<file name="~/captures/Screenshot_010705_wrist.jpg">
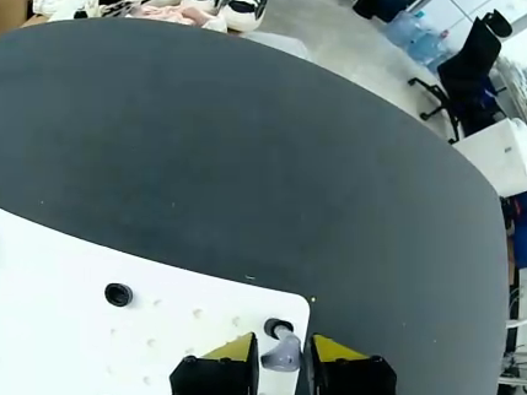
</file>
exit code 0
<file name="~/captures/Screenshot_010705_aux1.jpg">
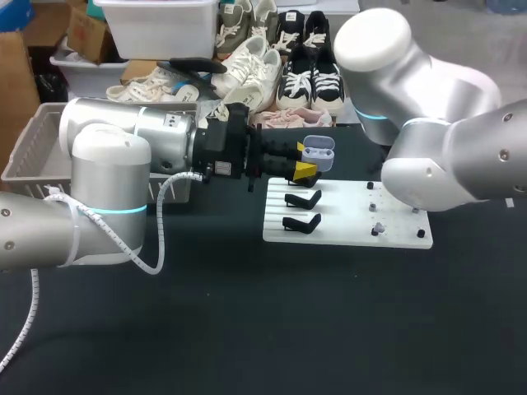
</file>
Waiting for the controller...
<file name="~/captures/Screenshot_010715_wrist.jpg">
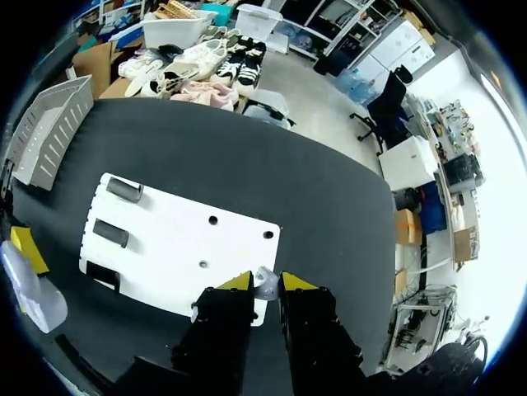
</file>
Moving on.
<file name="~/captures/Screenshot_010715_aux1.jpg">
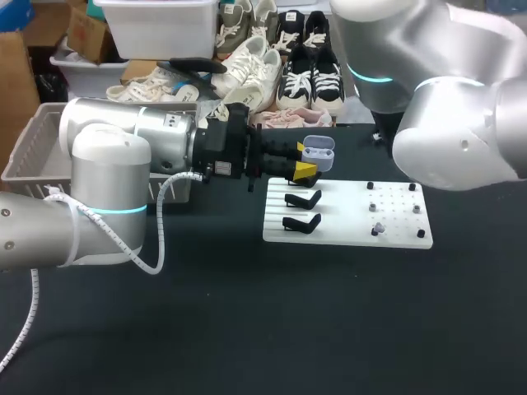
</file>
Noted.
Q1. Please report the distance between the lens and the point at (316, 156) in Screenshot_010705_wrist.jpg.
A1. 7.0 in

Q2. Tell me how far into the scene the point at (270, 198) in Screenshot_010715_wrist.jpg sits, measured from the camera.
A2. 11.0 in

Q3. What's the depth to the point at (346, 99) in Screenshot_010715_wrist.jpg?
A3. 80.2 in

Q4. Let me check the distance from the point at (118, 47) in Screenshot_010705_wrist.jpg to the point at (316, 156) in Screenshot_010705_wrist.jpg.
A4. 7.1 in

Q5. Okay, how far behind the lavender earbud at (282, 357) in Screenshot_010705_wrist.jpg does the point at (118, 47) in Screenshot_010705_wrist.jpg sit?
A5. 2.9 in

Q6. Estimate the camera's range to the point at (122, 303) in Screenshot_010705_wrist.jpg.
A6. 3.9 in

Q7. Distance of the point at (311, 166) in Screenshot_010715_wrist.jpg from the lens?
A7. 13.0 in

